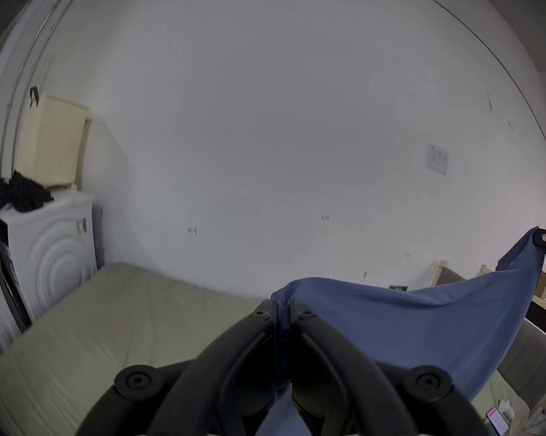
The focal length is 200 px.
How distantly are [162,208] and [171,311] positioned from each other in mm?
509

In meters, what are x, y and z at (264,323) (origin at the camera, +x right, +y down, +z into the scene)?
(-0.004, 0.049, 0.084)

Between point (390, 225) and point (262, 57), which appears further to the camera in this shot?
point (390, 225)

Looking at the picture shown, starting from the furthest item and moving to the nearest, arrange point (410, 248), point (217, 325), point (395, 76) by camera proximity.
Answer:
point (410, 248), point (395, 76), point (217, 325)

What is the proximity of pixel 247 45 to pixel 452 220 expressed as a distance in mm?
1666

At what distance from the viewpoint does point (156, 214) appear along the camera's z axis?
0.936 meters

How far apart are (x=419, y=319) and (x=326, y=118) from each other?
0.928 metres

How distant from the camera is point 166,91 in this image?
0.801m

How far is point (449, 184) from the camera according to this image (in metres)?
0.953

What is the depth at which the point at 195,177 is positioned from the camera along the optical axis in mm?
907

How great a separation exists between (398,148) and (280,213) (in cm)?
74.4

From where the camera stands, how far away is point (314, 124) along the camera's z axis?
34.36 inches

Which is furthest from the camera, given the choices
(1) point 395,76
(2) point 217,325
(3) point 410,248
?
(3) point 410,248

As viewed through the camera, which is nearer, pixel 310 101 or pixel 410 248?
pixel 310 101

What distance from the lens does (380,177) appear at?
3.073ft

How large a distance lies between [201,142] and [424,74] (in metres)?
1.418

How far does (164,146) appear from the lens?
867 mm

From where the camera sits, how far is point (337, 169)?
922 millimetres

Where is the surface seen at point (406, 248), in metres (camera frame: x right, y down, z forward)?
(0.817, 0.193, 1.032)

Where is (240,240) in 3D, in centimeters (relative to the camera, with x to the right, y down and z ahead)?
(-16.4, 11.1, 97.5)

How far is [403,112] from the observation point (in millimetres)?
860

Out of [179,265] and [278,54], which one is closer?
[278,54]

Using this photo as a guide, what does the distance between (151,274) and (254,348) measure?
3.530 feet
